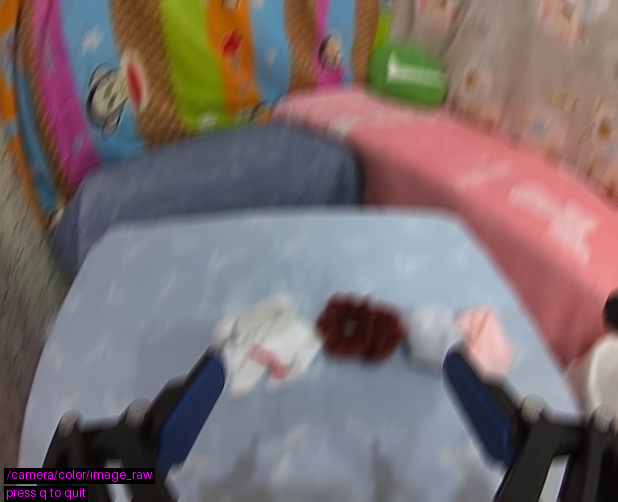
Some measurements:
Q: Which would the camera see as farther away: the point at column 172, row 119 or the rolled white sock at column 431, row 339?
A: The point at column 172, row 119.
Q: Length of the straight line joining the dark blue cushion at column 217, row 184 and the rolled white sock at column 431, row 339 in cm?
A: Approx. 50.8 cm.
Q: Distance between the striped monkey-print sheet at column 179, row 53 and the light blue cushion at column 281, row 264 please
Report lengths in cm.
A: Approx. 68.9 cm.
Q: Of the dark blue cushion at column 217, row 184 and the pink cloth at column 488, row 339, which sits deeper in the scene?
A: The dark blue cushion.
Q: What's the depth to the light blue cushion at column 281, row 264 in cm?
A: Approx. 37.2 cm.
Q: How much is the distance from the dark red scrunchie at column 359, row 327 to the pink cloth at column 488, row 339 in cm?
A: Approx. 15.3 cm.
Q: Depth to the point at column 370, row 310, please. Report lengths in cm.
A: Approx. 28.3 cm.
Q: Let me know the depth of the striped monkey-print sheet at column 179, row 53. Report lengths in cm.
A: Approx. 59.4 cm.
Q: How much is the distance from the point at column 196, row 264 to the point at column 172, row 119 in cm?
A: Approx. 60.1 cm.
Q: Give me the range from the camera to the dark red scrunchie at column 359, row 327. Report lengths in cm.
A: Approx. 26.8 cm.
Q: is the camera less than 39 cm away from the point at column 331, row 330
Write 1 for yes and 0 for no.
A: 1
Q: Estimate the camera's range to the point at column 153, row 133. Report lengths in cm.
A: Approx. 71.3 cm.
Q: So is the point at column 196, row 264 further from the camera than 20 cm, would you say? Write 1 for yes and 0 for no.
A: 1
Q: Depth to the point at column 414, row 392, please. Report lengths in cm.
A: Approx. 23.8 cm.
